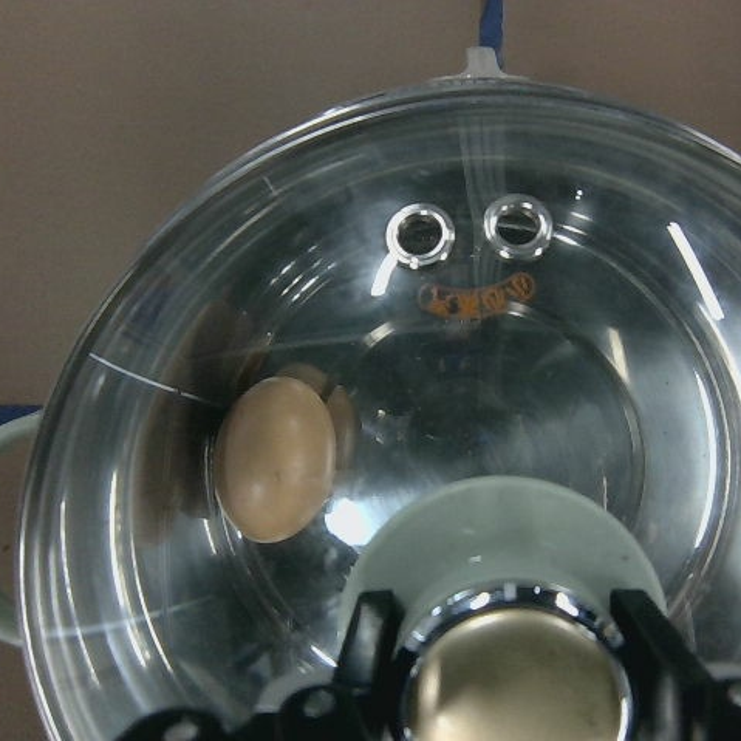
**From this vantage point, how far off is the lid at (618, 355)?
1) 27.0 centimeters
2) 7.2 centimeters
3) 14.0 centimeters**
1

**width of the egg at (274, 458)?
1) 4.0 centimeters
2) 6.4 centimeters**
1

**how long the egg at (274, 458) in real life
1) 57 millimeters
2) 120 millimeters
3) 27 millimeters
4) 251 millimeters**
1

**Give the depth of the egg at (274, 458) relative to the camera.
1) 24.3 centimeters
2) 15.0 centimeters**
1

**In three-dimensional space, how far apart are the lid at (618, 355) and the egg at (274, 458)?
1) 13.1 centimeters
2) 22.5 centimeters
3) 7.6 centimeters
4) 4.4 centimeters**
1

